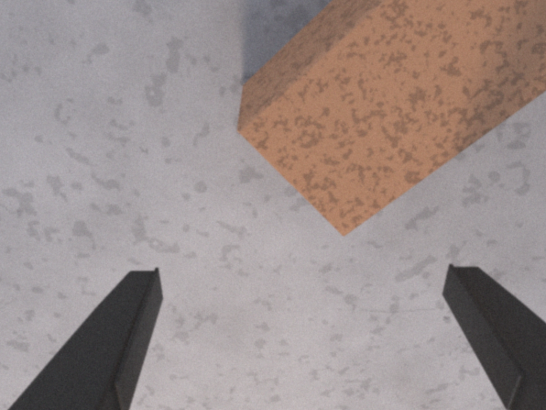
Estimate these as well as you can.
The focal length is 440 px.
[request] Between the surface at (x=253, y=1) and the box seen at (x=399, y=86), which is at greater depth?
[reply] the surface at (x=253, y=1)
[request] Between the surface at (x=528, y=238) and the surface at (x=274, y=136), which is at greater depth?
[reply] the surface at (x=528, y=238)
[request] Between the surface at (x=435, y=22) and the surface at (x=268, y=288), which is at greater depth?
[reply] the surface at (x=268, y=288)
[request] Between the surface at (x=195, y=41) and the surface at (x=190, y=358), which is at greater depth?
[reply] the surface at (x=190, y=358)
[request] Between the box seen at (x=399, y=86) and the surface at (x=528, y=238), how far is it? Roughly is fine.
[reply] 5 inches
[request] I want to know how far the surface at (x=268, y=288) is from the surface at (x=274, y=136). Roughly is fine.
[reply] 4 inches
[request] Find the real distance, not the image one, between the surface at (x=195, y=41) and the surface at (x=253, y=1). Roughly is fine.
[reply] 1 inch
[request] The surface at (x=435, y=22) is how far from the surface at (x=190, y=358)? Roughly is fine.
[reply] 7 inches
